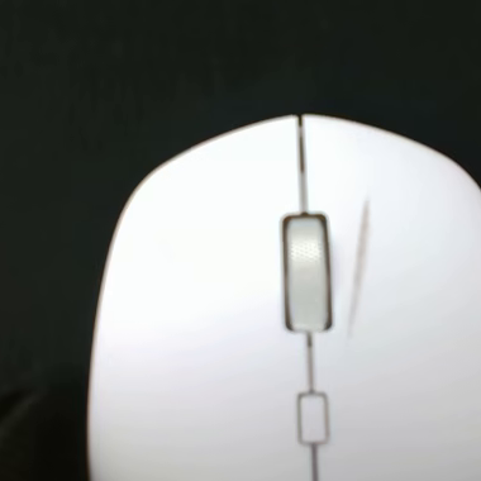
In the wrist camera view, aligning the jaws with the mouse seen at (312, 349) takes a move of 0.2 cm right and 2.1 cm up.
